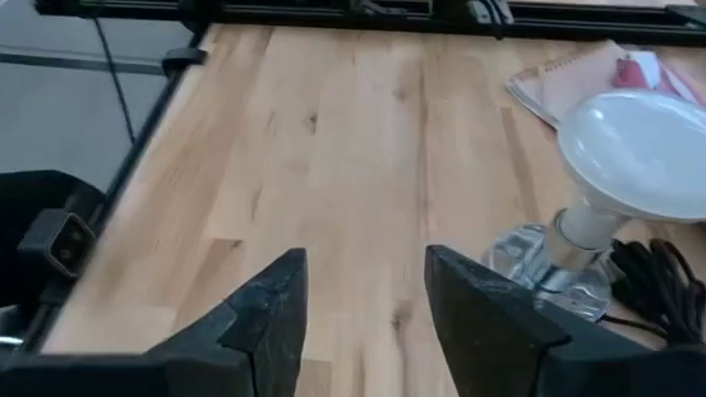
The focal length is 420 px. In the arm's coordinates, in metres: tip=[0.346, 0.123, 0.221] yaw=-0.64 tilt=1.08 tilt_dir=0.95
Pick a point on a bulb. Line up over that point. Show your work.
Bulb: at (646, 158)
Spot straight below the gripper: below the picture
Error right in the picture ≈ 0.155 m
Error up in the picture ≈ 0.105 m
Picture right, in the arm's axes = (cos(yaw), sin(yaw)) = (cos(-0.64), sin(-0.64)) = (0.802, -0.597)
Picture up, in the arm's axes = (-sin(yaw), cos(yaw)) = (0.597, 0.802)
Move = error right × picture right + error up × picture up = 0.155 × (0.802, -0.597) + 0.105 × (0.597, 0.802) = (0.187, -0.008) m
Goal = tip + move = (0.346, 0.123) + (0.187, -0.008) = (0.533, 0.115) m
Length of the move = √(0.187² + (-0.008)²) = 0.187 m
Already lined up (within 0.02 m)? 0.187 ≥ 0.02, so no
